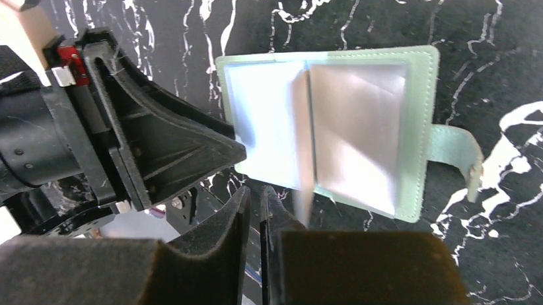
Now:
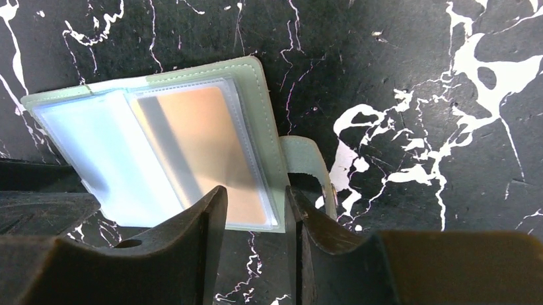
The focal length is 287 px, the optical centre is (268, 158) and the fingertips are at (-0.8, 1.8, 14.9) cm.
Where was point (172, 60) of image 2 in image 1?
[357, 41]
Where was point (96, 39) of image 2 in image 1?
[298, 18]
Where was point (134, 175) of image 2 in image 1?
[283, 136]
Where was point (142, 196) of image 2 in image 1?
[282, 156]
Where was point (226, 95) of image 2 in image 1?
[393, 78]
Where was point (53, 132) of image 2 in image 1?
[230, 87]
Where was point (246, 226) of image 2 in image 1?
[365, 205]
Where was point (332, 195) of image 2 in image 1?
[475, 192]
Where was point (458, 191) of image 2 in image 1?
out of view
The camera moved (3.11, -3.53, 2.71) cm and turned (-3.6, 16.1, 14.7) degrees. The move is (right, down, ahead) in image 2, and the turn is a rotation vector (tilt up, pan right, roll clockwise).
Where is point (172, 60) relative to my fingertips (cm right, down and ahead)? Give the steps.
In image 1: (357, 41)
Lens distortion: small
Corrected for the turn = (357, 41) rotated by (3.6, -16.1, -14.7) degrees = (241, 15)
Shift in x = 241 − 172 = 69 px
Pixels from centre = 241 − 268 = -27 px
Depth = (focal length × move right − pixels from centre × move ahead) / shift = (287 × 3.11 − (-27) × 2.71) / 69 = (892.57 − (-73.17)) / 69 = 965.74 / 69 = 14.0 cm
Right of the camera = (x − centre x) × depth / focal length = (172 − 268) × 14.0 / 287 = -4.7 cm
Down from the camera = (y − centre y) × depth / focal length = (60 − 158) × 14.0 / 287 = -4.8 cm
From the fingertips = (right, down, depth) − fingertips = (-4.7, -4.8, 14.0) − (-0.8, 1.8, 14.9) = (-3.9, -6.6, -0.9) cm
Would closing now pinch that exact spot? no
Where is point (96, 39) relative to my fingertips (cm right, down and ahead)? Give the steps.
In image 1: (298, 18)
Lens distortion: small
Corrected for the turn = (298, 18) rotated by (3.6, -16.1, -14.7) degrees = (176, -2)
Shift in x = 176 − 96 = 80 px
Pixels from centre = 176 − 268 = -92 px
Depth = (focal length × move right − pixels from centre × move ahead) / shift = (287 × 3.11 − (-92) × 2.71) / 80 = (892.57 − (-249.32)) / 80 = 1141.89 / 80 = 14.3 cm
Right of the camera = (x − centre x) × depth / focal length = (96 − 268) × 14.3 / 287 = -8.6 cm
Down from the camera = (y − centre y) × depth / focal length = (39 − 158) × 14.3 / 287 = -5.9 cm
From the fingertips = (right, down, depth) − fingertips = (-8.6, -5.9, 14.3) − (-0.8, 1.8, 14.9) = (-7.8, -7.7, -0.6) cm
Would closing now pinch that exact spot? no
